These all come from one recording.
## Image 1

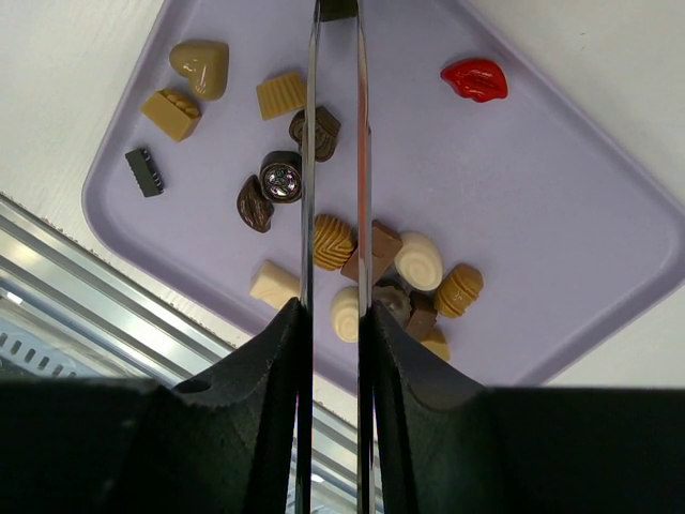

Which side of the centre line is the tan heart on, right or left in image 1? left
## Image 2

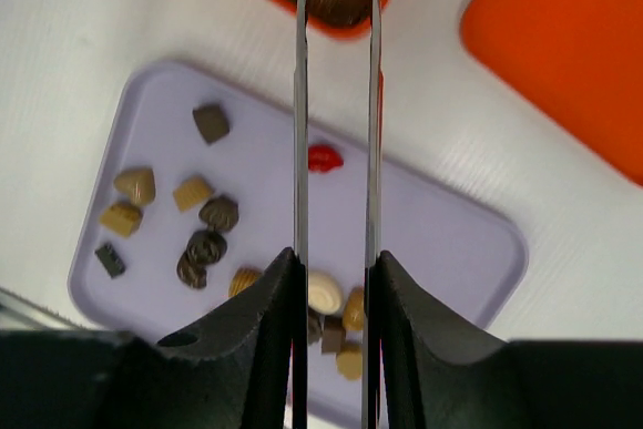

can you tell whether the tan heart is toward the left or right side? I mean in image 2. left
